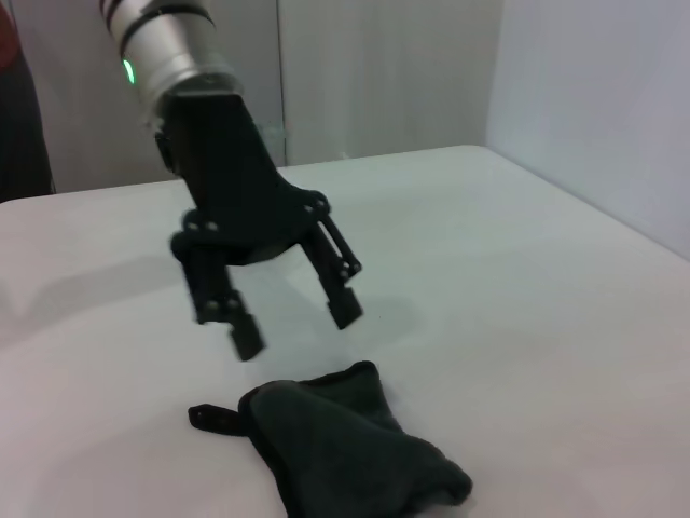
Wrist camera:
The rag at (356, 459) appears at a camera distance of 35.2 cm.
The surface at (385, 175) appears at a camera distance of 75.9 cm.
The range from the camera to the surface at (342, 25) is 154.7 cm.
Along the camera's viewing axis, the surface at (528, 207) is 69.3 cm out.
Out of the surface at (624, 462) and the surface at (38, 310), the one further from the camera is the surface at (38, 310).
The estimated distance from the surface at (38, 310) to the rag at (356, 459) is 29.1 cm.
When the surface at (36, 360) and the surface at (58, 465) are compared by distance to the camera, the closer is the surface at (58, 465).
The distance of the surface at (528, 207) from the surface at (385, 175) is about 16.8 cm.
